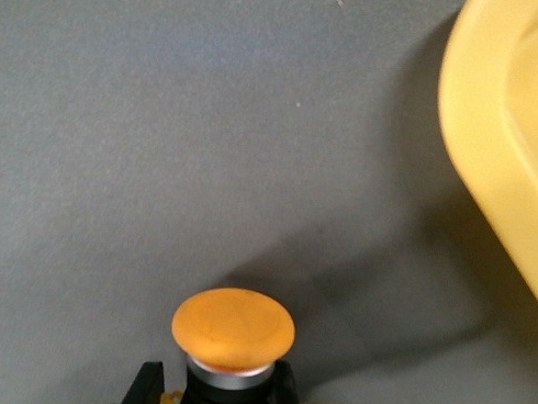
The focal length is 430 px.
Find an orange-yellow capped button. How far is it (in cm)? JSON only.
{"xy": [232, 333], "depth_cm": 12.5}
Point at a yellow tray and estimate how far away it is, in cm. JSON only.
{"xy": [528, 164], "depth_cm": 10.4}
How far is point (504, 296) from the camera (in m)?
0.148
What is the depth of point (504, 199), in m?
0.107
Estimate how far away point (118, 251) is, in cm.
15.8
